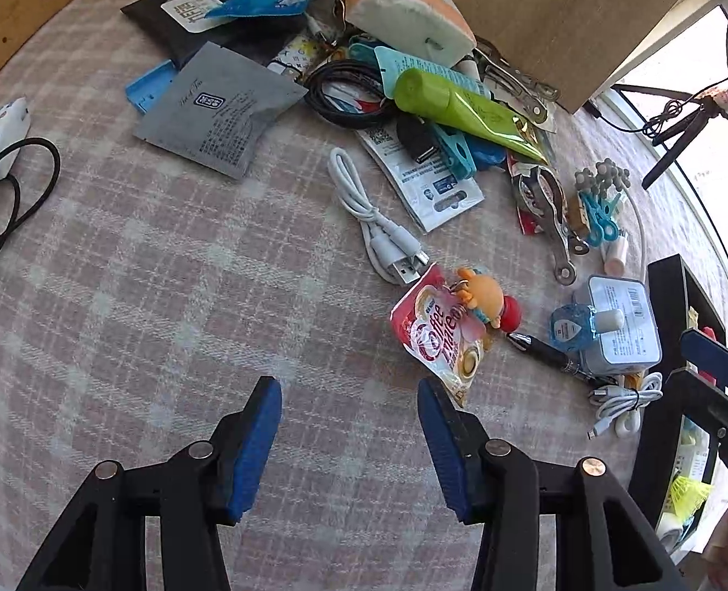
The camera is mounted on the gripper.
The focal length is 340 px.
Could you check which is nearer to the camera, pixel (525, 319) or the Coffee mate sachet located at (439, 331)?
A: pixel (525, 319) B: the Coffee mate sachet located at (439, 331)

B

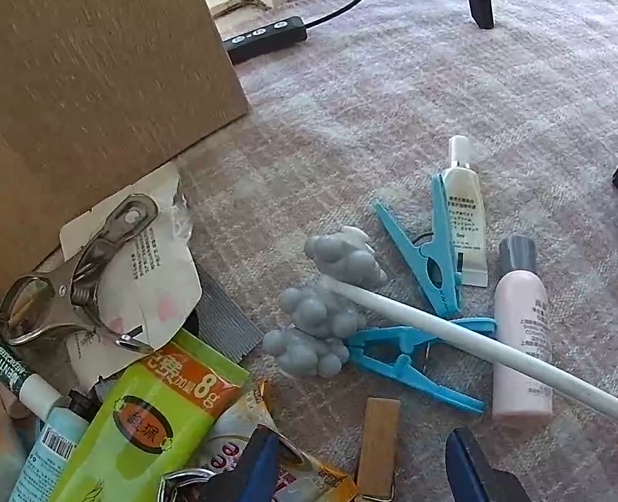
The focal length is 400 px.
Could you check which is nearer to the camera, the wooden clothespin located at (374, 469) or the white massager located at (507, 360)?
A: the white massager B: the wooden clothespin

A

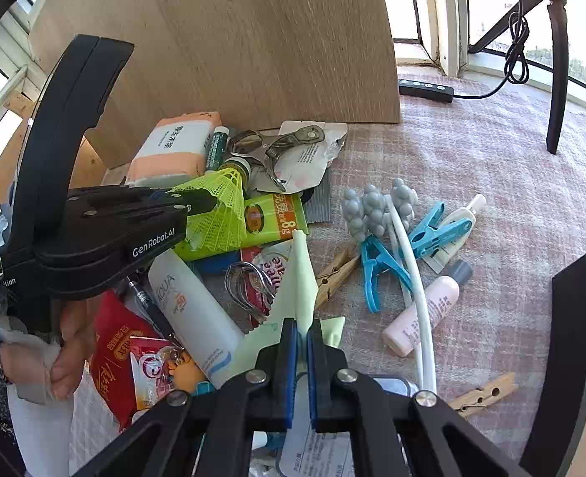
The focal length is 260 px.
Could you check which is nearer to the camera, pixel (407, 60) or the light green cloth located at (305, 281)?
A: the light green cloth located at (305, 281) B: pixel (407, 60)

A

